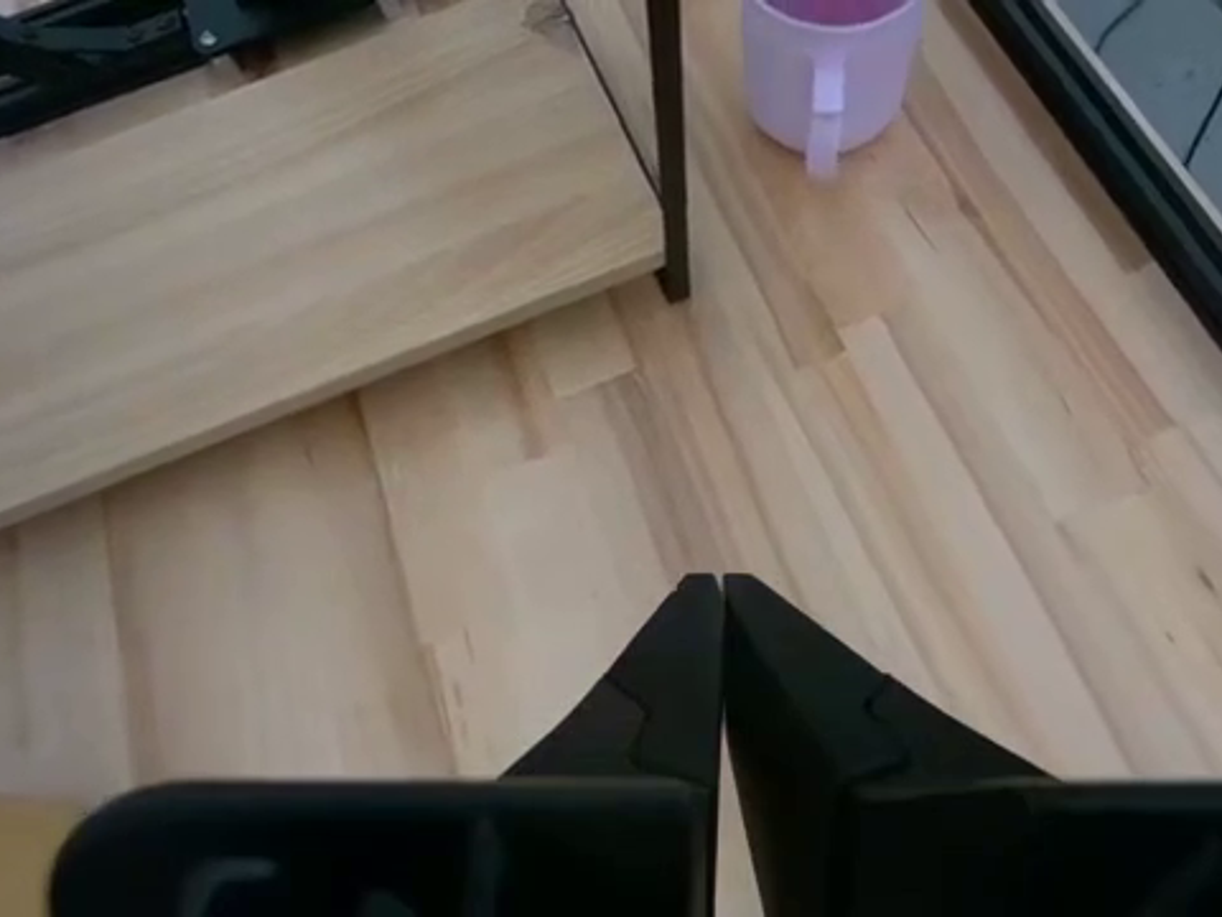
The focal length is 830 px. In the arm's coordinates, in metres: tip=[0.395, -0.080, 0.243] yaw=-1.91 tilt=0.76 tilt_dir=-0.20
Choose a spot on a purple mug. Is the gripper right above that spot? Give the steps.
Purple mug: at (821, 59)
Spot straight below the gripper: (752, 745)
Error right in the picture ≈ 0.042 m
Error up in the picture ≈ 0.277 m
Picture right, in the arm's axes = (cos(yaw), sin(yaw)) = (cos(-1.91), sin(-1.91)) = (-0.333, -0.943)
Picture up, in the arm's axes = (-sin(yaw), cos(yaw)) = (0.943, -0.333)
Move = error right × picture right + error up × picture up = 0.042 × (-0.333, -0.943) + 0.277 × (0.943, -0.333) = (0.247, -0.132) m
New position = tip + move = (0.395, -0.080) + (0.247, -0.132) = (0.642, -0.212) m
Distance to move = √(0.247² + (-0.132)²) = 0.280 m
Lined up (within 0.02 m)? 0.280 ≥ 0.02, so no
